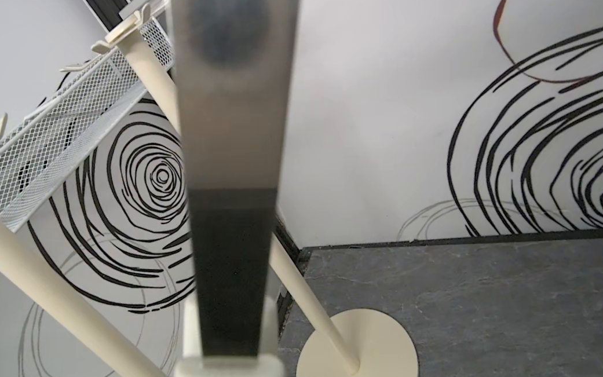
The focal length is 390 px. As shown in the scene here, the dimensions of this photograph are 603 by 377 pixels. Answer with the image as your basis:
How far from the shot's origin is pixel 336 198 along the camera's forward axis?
1.922ft

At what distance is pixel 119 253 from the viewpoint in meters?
0.43

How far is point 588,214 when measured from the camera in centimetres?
47.9

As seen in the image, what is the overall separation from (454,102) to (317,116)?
153 mm

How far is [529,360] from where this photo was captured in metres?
0.40

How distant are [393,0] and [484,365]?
334mm

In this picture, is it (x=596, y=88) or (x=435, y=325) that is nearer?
(x=596, y=88)

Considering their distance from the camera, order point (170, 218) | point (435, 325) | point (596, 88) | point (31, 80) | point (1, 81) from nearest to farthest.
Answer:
point (1, 81) → point (31, 80) → point (596, 88) → point (435, 325) → point (170, 218)

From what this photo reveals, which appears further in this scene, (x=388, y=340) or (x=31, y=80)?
(x=388, y=340)

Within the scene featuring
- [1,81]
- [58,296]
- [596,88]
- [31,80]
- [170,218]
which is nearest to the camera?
[58,296]

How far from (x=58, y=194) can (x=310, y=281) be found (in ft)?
1.18

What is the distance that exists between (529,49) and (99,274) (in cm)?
47.9

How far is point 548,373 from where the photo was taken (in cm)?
38.5

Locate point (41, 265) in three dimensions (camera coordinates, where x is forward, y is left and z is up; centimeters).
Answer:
(20.8, 15.5, -4.4)

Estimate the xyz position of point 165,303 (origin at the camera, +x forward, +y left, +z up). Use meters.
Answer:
(0.478, 0.175, -0.138)

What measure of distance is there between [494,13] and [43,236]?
47.7 centimetres

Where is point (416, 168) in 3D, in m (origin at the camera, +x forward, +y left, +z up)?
(0.512, -0.135, 0.024)

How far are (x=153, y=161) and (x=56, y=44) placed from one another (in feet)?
0.57

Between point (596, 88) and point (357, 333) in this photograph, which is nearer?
point (596, 88)

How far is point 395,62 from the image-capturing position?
0.43 m

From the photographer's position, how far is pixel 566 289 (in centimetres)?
42.9

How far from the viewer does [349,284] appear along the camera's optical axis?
1.807 feet

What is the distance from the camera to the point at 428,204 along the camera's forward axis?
540mm
